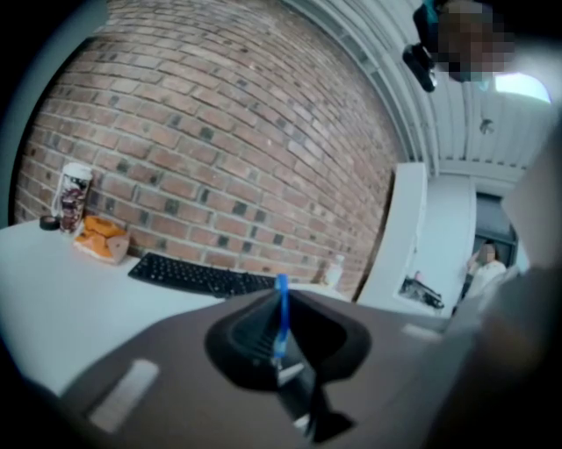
depth order the spot at pixel (226, 229) vs the spot at pixel (349, 181) - farther: spot at pixel (349, 181)
depth of the scissors @ (284, 319) (centimetres): 9.8
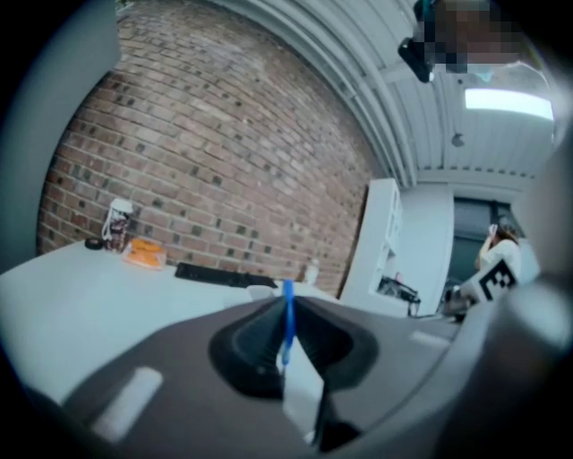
depth order the scissors @ (289, 318) vs the spot at pixel (247, 264) - farther: spot at pixel (247, 264)
depth of the spot at pixel (228, 169) (centimetres): 54.9
